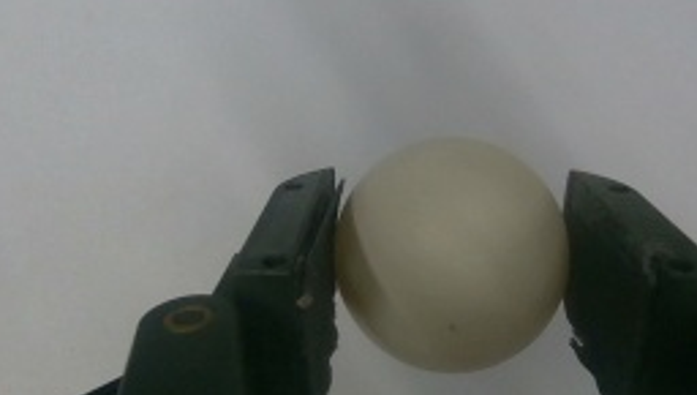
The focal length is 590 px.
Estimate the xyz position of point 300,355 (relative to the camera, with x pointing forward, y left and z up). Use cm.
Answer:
(7.5, 0.6, -2.0)

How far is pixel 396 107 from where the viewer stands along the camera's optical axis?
215mm

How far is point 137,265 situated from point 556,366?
5.77 inches

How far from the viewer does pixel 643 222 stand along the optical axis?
0.08 m

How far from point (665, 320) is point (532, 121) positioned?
0.16 metres

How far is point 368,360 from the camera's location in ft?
0.65

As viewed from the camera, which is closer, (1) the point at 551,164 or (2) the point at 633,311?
(2) the point at 633,311

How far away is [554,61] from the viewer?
0.22m

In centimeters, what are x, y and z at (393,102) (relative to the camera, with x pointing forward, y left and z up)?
(21.6, -1.7, 3.5)

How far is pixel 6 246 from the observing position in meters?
0.20

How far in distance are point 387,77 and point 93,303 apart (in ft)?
0.41

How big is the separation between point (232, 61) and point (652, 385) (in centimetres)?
17.8

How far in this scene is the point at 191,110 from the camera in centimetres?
20.9

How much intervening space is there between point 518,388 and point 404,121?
102mm

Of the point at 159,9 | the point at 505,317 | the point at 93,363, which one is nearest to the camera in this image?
the point at 505,317

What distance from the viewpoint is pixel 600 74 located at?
0.23 metres

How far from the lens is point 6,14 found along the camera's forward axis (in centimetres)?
21.0

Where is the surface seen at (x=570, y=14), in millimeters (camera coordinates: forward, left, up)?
(228, -89, 73)

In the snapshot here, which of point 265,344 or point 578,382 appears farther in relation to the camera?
point 578,382

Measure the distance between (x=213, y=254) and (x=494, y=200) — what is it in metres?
0.14

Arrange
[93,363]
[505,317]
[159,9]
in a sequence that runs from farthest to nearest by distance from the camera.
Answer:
[159,9], [93,363], [505,317]

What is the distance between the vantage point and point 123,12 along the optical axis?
213mm

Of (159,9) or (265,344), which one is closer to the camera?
(265,344)
